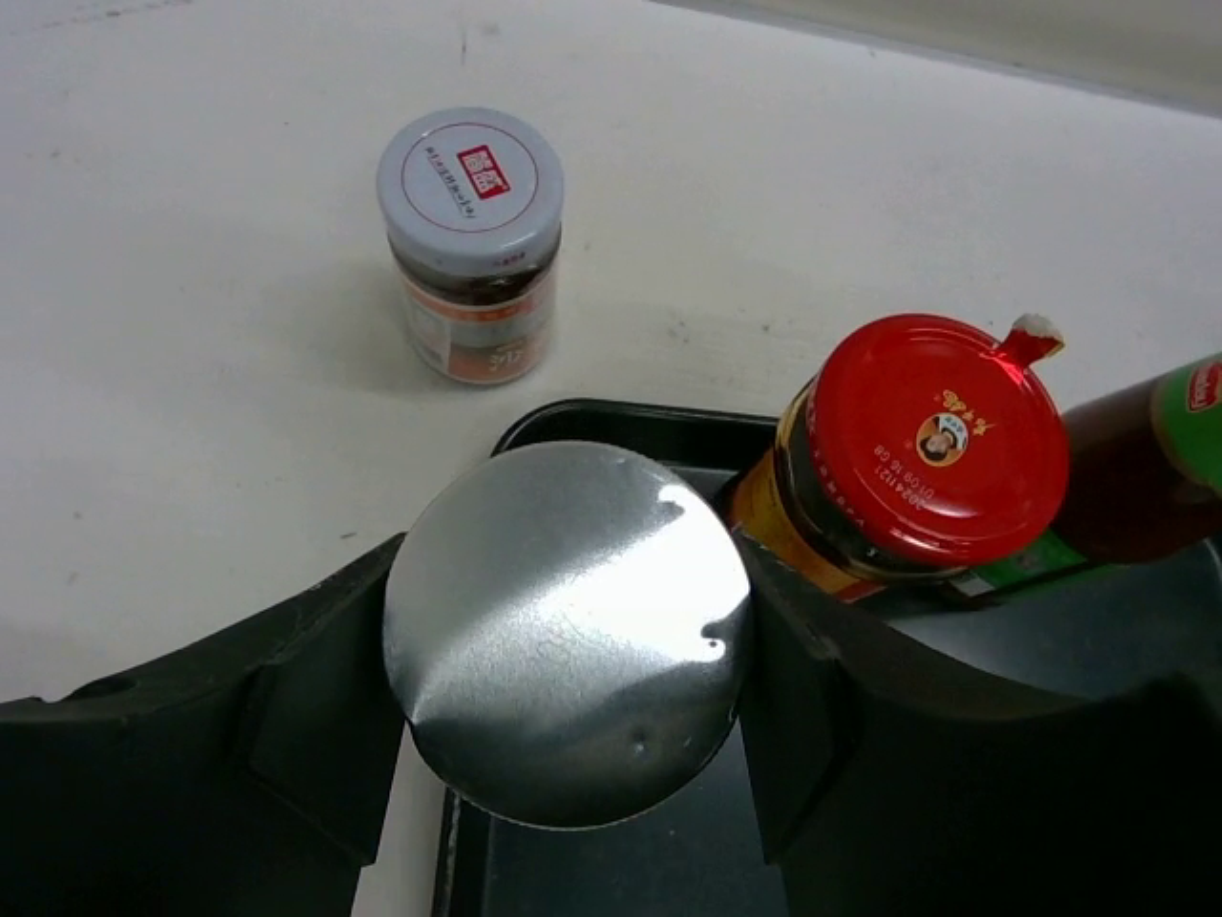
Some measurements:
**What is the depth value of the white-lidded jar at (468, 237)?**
0.235 m.

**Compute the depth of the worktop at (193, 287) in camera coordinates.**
0.324 m.

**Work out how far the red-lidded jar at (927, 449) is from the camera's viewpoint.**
0.179 m.

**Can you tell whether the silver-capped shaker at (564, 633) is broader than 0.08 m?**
No.

